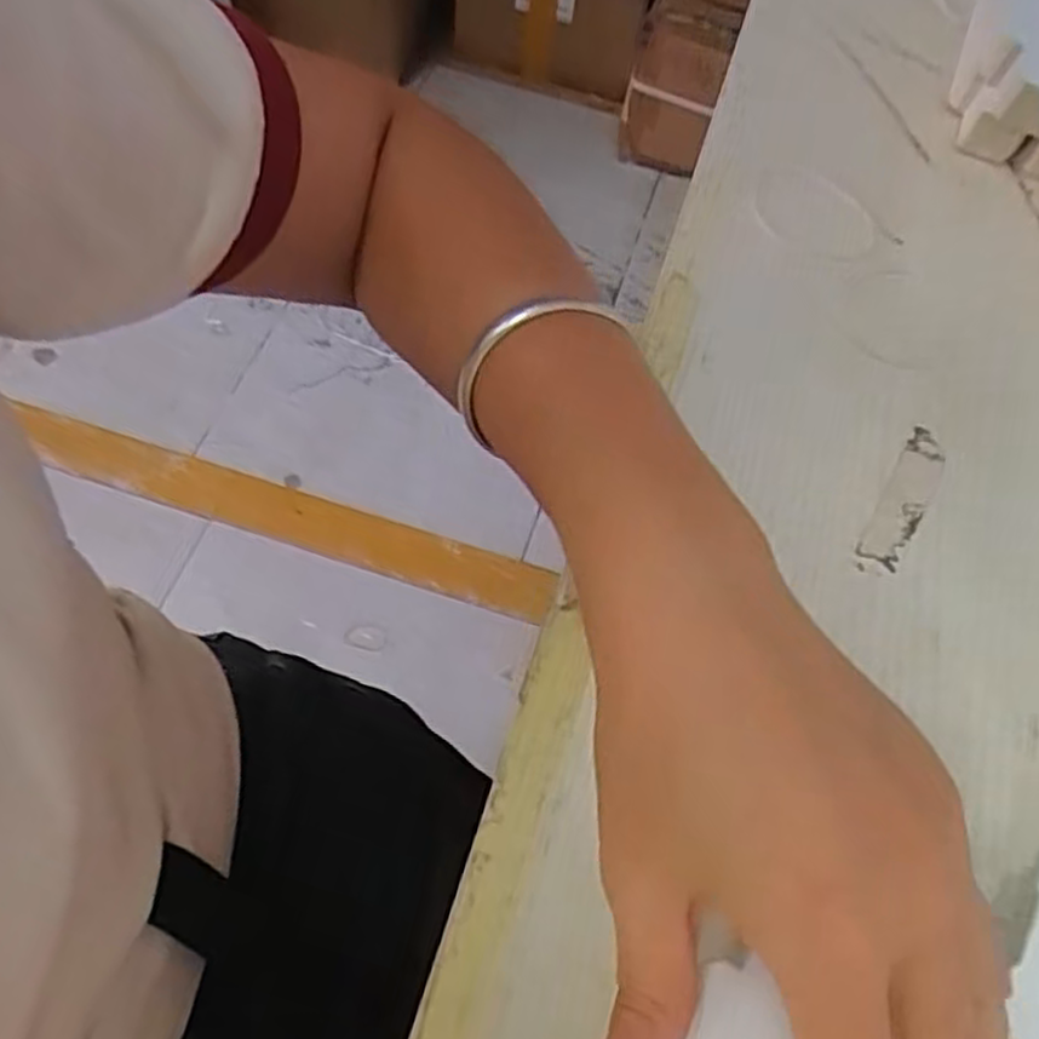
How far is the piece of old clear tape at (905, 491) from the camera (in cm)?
34.0
